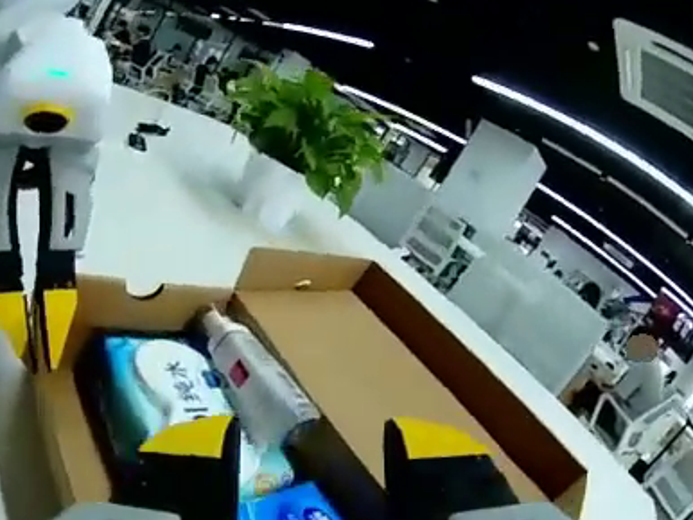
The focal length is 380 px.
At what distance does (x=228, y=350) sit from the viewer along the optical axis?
0.235m

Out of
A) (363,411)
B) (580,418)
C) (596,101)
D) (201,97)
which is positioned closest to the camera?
(363,411)

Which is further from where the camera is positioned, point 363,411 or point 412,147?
point 412,147

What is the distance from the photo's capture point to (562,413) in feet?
2.553

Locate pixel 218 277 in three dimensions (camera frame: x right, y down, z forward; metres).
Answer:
(-0.167, 0.023, 0.477)

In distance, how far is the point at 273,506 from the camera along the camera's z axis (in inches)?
6.72

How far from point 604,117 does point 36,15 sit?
372.3cm

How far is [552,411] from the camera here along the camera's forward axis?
29.25 inches

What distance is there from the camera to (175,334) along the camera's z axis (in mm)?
260

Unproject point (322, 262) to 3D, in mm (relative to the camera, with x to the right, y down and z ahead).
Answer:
(-22, 2, 346)

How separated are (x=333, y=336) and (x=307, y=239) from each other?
0.557m

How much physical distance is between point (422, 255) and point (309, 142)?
2767 millimetres

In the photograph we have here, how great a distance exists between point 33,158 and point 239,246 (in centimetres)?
45.2

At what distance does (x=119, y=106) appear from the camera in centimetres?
97.3

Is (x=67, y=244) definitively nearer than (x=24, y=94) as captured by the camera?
No

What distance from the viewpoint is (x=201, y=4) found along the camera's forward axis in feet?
13.923

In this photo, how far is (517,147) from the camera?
4.870m

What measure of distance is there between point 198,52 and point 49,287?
5.525m

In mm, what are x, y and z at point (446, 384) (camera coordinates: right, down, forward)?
(92, 113, 323)

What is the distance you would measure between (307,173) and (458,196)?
4856 millimetres

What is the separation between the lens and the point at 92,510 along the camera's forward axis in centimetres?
4.6

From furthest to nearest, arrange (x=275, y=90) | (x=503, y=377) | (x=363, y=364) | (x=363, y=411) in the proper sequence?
(x=503, y=377)
(x=275, y=90)
(x=363, y=364)
(x=363, y=411)
